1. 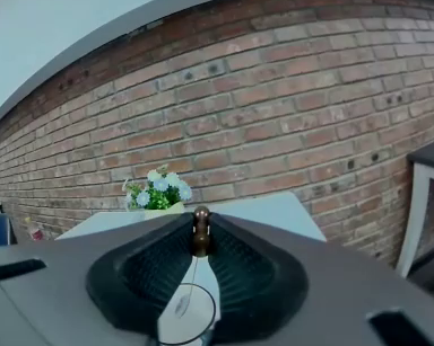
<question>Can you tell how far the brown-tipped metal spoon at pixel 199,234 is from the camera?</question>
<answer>4.3 in</answer>
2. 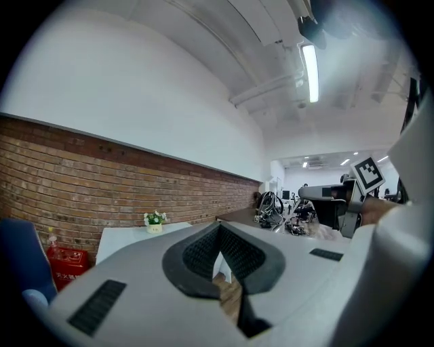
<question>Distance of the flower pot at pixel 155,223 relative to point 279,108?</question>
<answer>126.9 in</answer>
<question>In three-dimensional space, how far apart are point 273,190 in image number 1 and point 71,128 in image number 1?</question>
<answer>34.4 in</answer>
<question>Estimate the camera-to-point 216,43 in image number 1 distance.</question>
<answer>17.5 in</answer>
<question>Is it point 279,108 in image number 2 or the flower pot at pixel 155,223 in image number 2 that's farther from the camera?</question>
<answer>point 279,108 in image number 2</answer>
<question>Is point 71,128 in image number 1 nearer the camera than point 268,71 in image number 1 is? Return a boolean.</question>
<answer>false</answer>
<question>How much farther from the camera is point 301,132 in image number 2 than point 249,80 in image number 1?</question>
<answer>68.8 in</answer>
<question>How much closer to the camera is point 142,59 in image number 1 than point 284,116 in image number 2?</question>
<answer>73.5 in</answer>
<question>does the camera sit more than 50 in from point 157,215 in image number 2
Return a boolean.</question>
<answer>false</answer>
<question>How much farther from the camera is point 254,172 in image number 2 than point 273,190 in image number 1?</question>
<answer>64.9 in</answer>
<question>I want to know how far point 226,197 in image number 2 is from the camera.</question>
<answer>64.7 in</answer>
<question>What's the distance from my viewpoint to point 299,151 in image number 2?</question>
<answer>86.6 in</answer>
